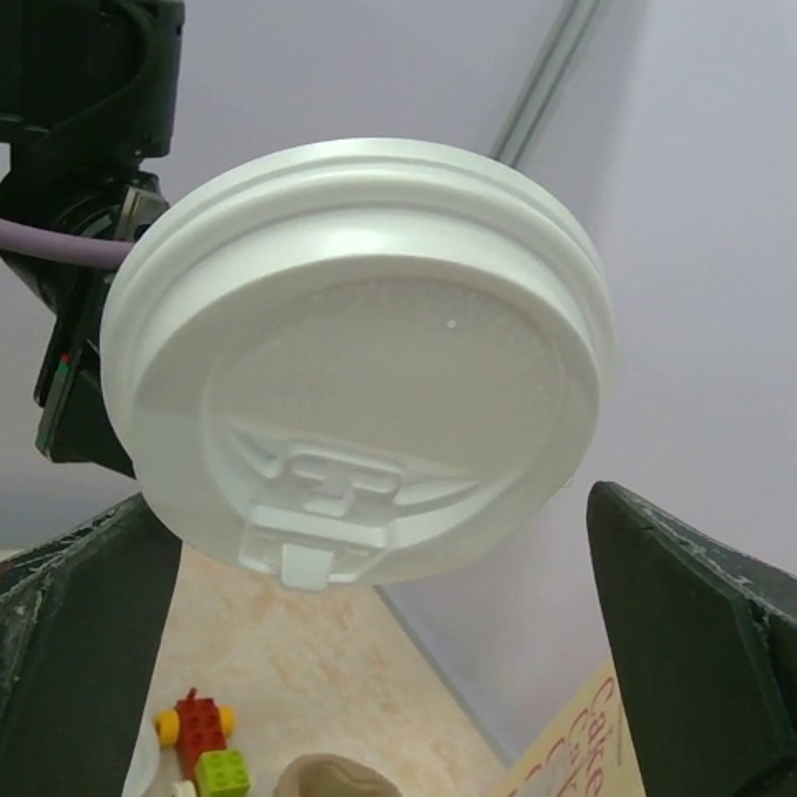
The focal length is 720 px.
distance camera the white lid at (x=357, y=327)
About 100 millimetres.
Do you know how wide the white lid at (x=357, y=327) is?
I'd say 80 millimetres.
